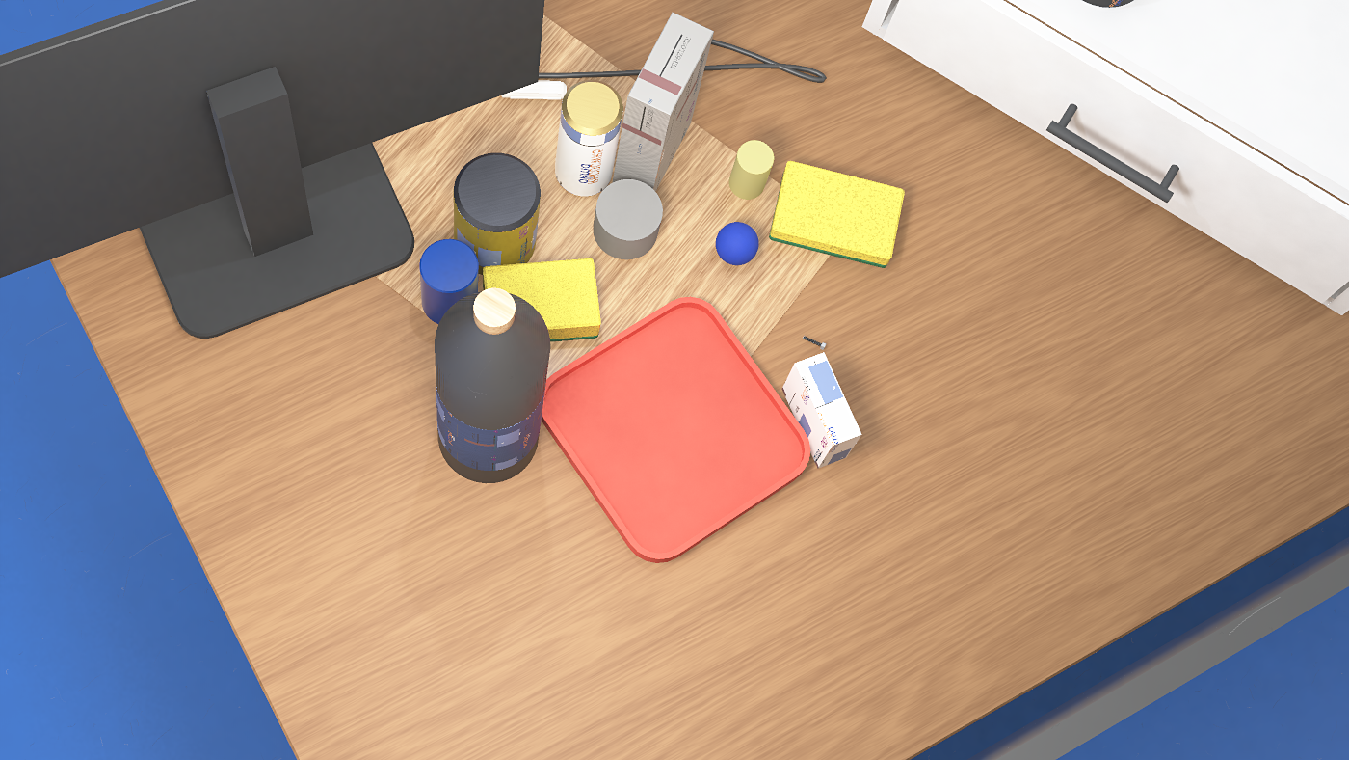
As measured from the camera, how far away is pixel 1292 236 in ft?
5.58

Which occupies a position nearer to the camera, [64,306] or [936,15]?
[936,15]

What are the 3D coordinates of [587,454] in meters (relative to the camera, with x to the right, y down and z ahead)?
(-0.076, 0.065, 1.653)

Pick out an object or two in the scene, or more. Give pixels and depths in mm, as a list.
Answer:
- can [588,137]: 1617 mm
- box [662,101]: 1577 mm

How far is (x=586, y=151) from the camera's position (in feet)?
5.39

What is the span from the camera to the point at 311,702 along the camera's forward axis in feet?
5.13

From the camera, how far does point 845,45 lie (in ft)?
5.97

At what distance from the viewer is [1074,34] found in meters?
1.65

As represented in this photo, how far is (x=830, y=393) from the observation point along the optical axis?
5.331 ft

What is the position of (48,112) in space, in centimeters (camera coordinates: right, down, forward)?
(-45.0, -19.2, 135.8)

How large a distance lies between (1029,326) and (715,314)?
0.29m

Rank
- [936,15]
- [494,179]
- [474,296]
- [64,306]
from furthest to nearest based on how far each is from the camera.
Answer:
1. [64,306]
2. [936,15]
3. [494,179]
4. [474,296]

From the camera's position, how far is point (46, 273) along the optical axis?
2.29 m

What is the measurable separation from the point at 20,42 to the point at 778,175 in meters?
1.14

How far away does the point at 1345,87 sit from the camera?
1654 millimetres

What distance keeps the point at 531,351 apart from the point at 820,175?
441 mm

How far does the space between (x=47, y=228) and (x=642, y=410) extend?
521 millimetres

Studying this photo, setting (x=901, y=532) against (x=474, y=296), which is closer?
(x=474, y=296)
